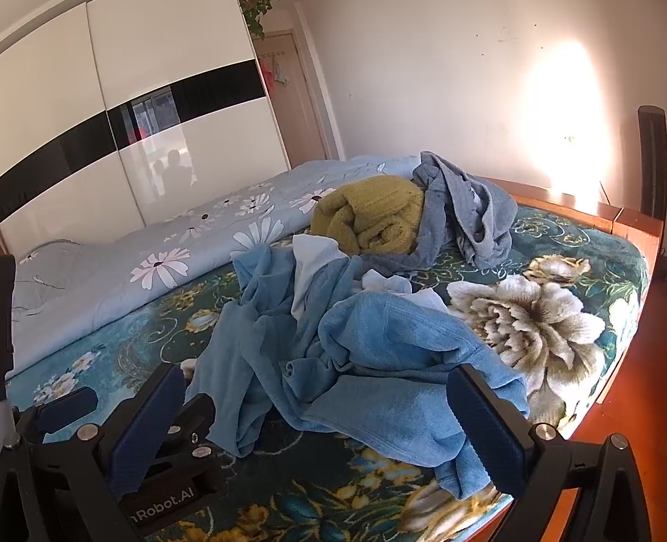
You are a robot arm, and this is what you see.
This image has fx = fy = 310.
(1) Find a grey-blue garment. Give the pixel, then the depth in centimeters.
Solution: x=468, y=202, 42.5 centimeters
